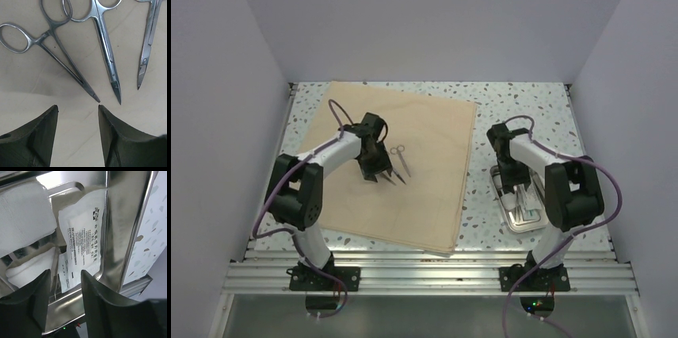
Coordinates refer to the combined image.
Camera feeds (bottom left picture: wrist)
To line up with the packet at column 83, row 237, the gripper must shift right.
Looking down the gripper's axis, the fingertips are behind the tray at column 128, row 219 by 0.033 m.
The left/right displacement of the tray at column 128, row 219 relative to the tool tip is 0.062 m right.
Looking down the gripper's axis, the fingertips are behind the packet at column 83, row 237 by 0.036 m.
